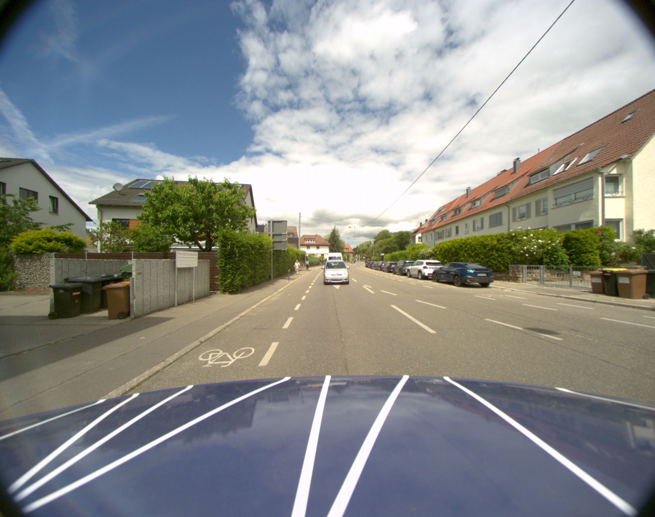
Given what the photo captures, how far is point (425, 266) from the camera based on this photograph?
18192 mm

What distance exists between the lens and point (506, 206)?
25.4 m

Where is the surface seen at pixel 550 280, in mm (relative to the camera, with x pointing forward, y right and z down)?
(12319, 11865, 1050)

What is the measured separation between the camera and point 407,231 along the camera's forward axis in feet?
160

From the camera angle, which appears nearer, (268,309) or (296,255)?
(268,309)

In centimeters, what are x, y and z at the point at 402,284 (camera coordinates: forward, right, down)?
(1590, 511, 161)

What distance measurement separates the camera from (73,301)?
6240 mm

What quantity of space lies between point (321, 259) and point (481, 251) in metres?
59.4

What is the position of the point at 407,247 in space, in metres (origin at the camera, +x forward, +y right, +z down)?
(46.88, 16.05, -2.84)

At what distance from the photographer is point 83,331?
5511 millimetres

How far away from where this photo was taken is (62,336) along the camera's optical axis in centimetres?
519

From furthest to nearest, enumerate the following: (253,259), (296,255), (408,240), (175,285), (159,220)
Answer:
(408,240) → (296,255) → (253,259) → (159,220) → (175,285)

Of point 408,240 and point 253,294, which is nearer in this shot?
point 253,294

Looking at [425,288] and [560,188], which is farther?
[560,188]

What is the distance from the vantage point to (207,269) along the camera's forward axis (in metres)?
9.95

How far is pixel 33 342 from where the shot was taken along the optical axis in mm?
4828

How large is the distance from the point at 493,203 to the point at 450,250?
12759mm

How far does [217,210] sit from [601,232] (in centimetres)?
2249

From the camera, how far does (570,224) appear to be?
55.3 feet

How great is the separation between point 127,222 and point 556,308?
3341cm

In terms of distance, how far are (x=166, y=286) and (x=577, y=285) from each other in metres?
19.9

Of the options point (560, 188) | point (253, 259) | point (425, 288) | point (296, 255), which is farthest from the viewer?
point (296, 255)

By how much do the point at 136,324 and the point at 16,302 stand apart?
26.6 ft
